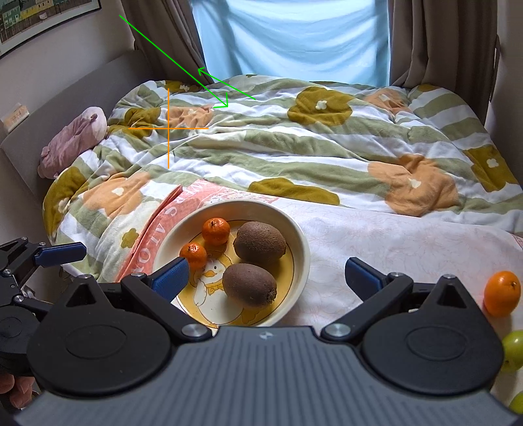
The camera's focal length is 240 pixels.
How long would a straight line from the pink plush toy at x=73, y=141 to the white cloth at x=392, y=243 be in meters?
approx. 1.16 metres
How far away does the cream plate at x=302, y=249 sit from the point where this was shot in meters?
approx. 0.28 metres
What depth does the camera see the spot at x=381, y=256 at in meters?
approx. 0.29 metres
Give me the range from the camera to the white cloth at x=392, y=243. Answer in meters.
approx. 0.30 metres
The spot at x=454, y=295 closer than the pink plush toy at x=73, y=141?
yes
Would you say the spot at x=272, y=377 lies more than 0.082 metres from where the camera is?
no
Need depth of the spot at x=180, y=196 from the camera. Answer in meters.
approx. 0.43 metres
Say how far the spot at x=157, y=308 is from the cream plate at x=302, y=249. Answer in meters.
approx. 0.23 metres
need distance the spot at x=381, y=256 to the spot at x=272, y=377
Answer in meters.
approx. 0.29 metres
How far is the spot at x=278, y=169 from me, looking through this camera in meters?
approx. 0.74 metres
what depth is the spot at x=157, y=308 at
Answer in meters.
approx. 0.07 metres
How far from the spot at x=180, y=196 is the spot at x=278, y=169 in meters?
approx. 0.37 metres
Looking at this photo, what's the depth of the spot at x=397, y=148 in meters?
approx. 0.68 metres
